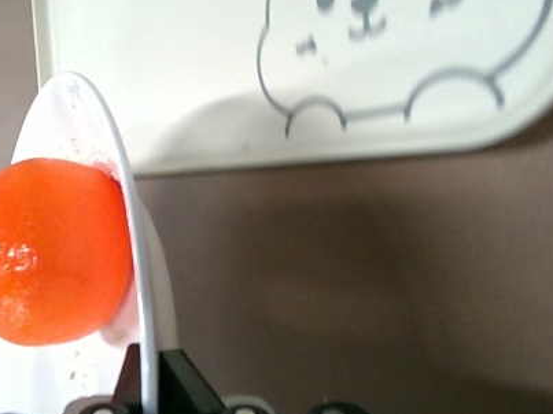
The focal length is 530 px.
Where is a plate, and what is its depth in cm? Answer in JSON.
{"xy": [34, 381], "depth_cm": 27.5}
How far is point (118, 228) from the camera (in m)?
0.203
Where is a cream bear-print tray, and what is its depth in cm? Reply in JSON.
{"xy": [262, 10], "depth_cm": 22.3}
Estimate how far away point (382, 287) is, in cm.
18.7
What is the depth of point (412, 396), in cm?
17.9
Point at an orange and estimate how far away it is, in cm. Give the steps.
Location: (50, 265)
Opposite edges: (49, 159), (49, 343)
Size in the image = 343 − 159 = 184 px
Actual size ≈ 7.1 cm
Depth = focal length × actual size / size in the image = 530 × 7.1 / 184 = 20.5 cm
